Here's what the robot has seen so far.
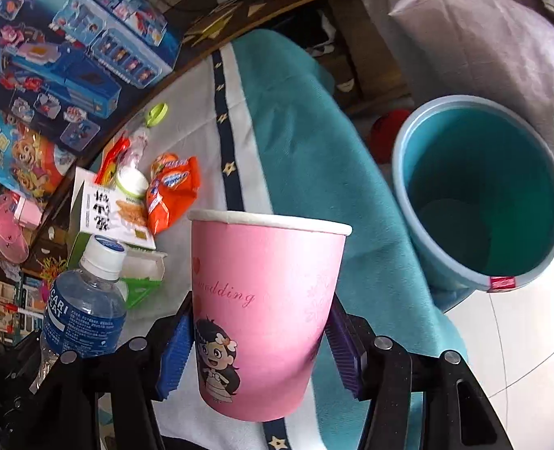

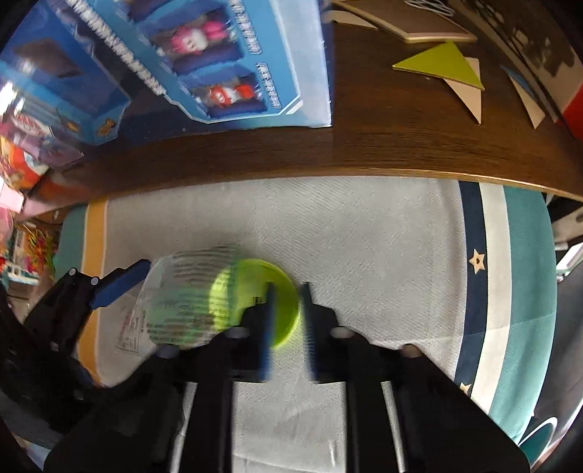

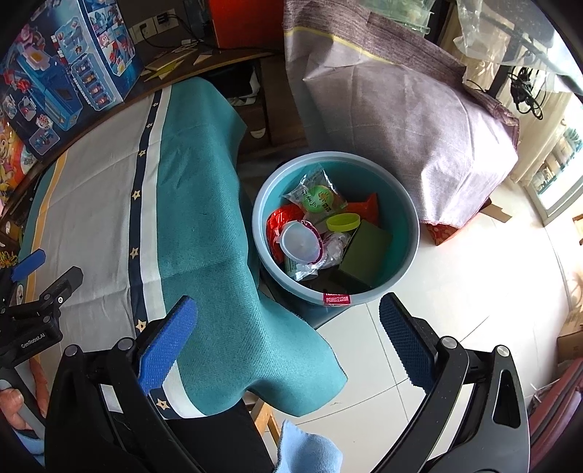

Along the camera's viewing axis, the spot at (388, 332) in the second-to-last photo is 11.7 cm out.
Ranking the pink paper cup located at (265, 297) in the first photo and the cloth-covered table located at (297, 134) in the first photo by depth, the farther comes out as the cloth-covered table.
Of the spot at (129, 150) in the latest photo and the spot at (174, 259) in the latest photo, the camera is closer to the spot at (174, 259) in the latest photo.
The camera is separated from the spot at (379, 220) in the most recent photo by 37.3 cm.
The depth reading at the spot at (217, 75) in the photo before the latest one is 7.7 cm.
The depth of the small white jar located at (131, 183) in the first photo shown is 30.4 cm.
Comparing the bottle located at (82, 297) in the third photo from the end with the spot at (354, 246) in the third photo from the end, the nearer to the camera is the bottle located at (82, 297) in the third photo from the end.
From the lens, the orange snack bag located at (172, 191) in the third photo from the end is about 26.6 cm away.
